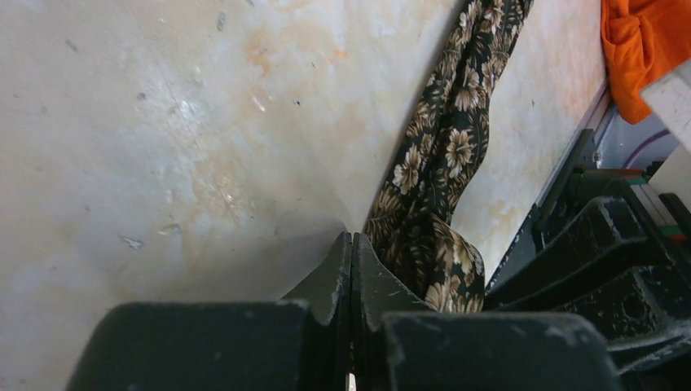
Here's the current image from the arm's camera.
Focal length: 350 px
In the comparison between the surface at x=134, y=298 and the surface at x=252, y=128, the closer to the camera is the surface at x=134, y=298.
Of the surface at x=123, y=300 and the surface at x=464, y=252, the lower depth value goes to the surface at x=123, y=300.
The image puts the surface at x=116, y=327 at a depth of 3.4 cm.
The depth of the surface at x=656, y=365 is 13.3 cm.
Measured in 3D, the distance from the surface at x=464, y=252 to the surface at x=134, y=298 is 12.2 cm.
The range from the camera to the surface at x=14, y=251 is 8.0 cm.
